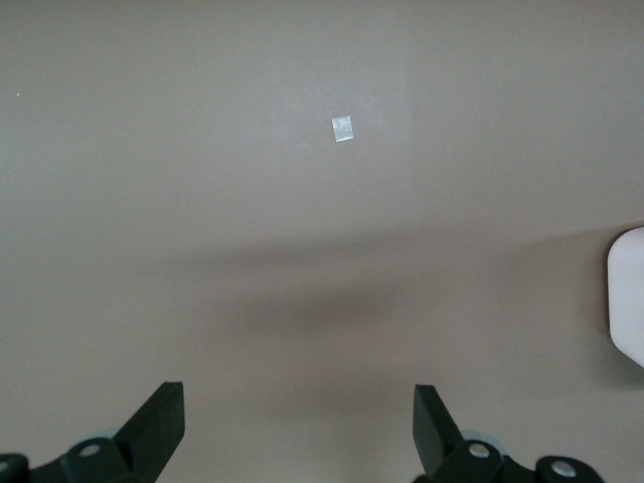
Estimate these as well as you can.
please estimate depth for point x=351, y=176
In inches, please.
Looking through the camera, point x=351, y=176 is about 20.6 inches away.
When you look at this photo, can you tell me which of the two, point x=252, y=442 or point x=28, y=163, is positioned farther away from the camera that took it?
Of point x=252, y=442 and point x=28, y=163, the camera is farther from point x=252, y=442.
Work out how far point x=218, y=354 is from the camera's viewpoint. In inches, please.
Point x=218, y=354 appears at a camera distance of 22.9 inches.
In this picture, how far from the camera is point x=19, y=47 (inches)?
The distance between the lens and point x=19, y=47 is 19.1 inches.
